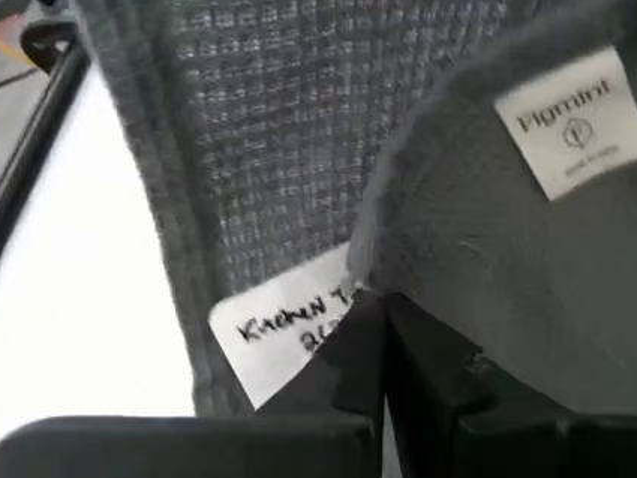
is the handwritten white tag @ (287, 328) more distant from the lens than the spot at (433, 385)
Reply YES or NO. -> YES.
is the spot at (120, 225) more distant from the lens than the spot at (140, 360)
Reply YES or NO. -> YES.
is the spot at (131, 195) more distant from the lens than the spot at (540, 225)
Reply YES or NO. -> YES.
